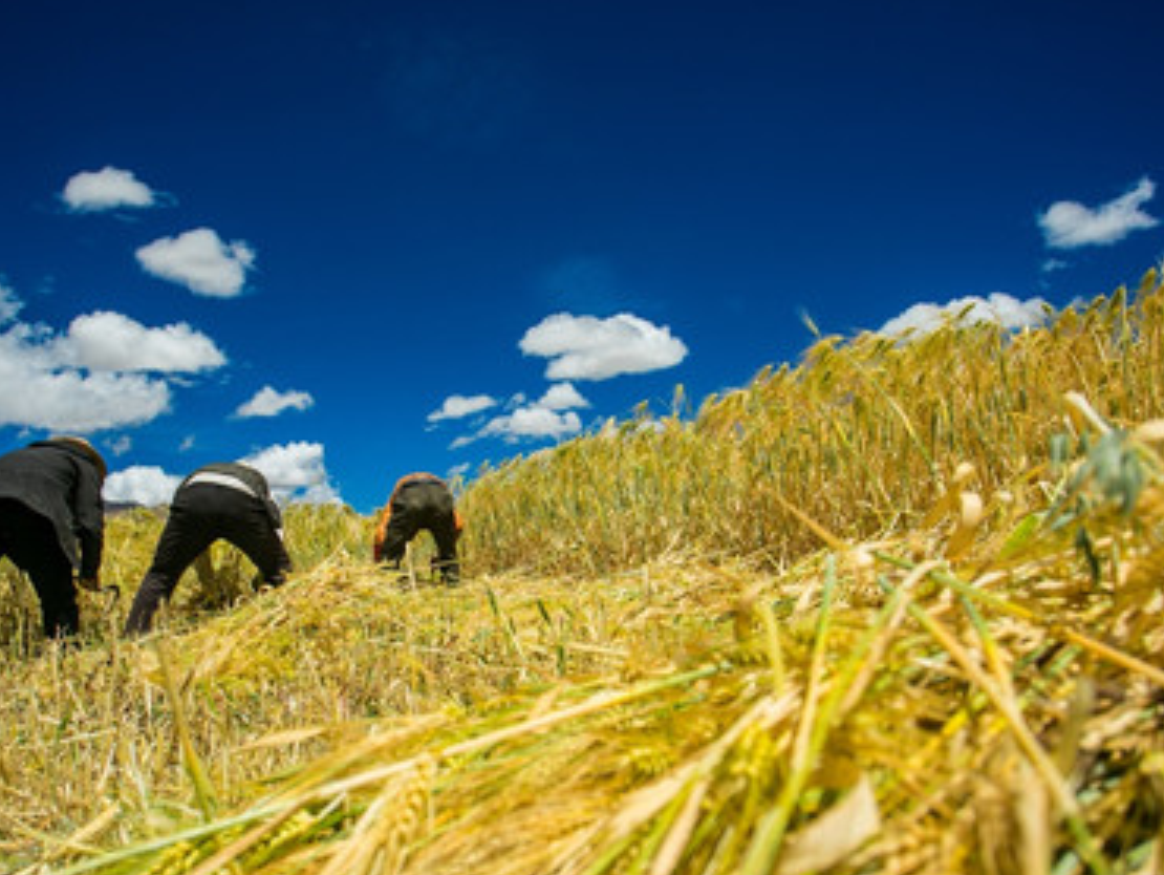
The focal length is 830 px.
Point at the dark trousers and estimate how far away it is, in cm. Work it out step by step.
Location: (199, 536)
Edge pixels: (127, 615), (265, 511)
Apparent span = sqrt((265 - 127)**2 + (615 - 511)**2) = 173 px
Real span ~ 90.8 cm
Depth = focal length * real span / apparent span = 830 * 90.8 / 173 = 435.6 cm
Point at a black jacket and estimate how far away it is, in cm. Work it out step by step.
Location: (51, 495)
Edge pixels: (4, 454), (102, 536)
Apparent span = sqrt((102 - 4)**2 + (536 - 454)**2) = 128 px
Real span ~ 64.2 cm
Depth = focal length * real span / apparent span = 830 * 64.2 / 128 = 416.3 cm
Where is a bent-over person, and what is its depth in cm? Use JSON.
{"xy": [26, 530], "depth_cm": 394.0}
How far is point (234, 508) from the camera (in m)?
4.356
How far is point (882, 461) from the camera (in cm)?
345.0
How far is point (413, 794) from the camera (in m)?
1.326
